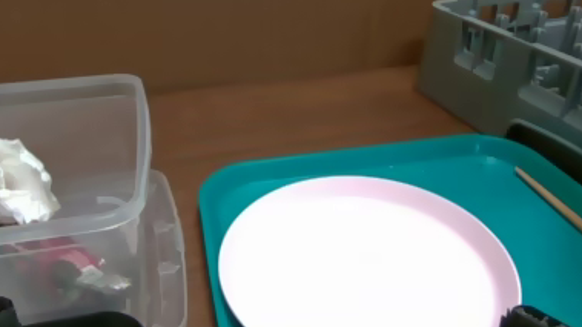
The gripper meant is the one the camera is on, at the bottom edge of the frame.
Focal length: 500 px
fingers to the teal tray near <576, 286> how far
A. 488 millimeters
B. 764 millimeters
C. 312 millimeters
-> C
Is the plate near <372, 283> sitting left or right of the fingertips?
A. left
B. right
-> B
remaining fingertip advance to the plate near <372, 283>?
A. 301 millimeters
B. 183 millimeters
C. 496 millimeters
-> B
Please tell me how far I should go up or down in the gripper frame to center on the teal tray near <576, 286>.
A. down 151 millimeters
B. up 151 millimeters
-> A
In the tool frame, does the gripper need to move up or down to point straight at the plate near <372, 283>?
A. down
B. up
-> A
